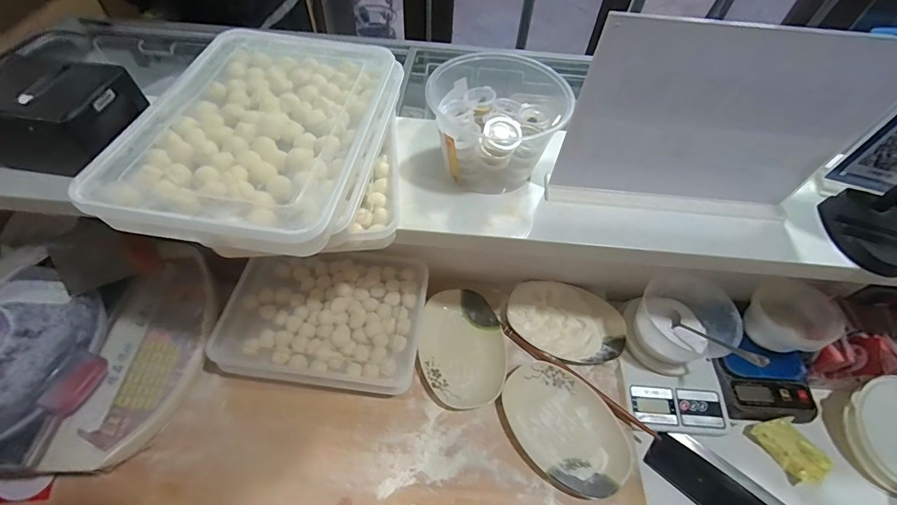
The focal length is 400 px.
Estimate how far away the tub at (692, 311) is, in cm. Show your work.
Edges: (627, 324), (742, 323)
Real size ≈ 18.8 cm
Apparent size = √((742 - 627)² + (324 - 323)²) = 115 px
Depth = focal length · real size / apparent size = 400 · 18.8 / 115 = 65.4 cm
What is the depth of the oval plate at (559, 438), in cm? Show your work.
Edges: (512, 371), (618, 490)
Real size ≈ 23.6 cm
Apparent size = √((618 - 512)² + (490 - 371)²) = 159 px
Depth = focal length · real size / apparent size = 400 · 23.6 / 159 = 59.4 cm
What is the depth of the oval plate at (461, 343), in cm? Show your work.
Edges: (461, 289), (461, 410)
Real size ≈ 19.8 cm
Apparent size = 410 - 289 = 121 px
Depth = focal length · real size / apparent size = 400 · 19.8 / 121 = 65.5 cm
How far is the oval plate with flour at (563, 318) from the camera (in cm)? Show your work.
Edges: (509, 294), (622, 351)
Real size ≈ 21.5 cm
Apparent size = √((622 - 509)² + (351 - 294)²) = 127 px
Depth = focal length · real size / apparent size = 400 · 21.5 / 127 = 67.7 cm
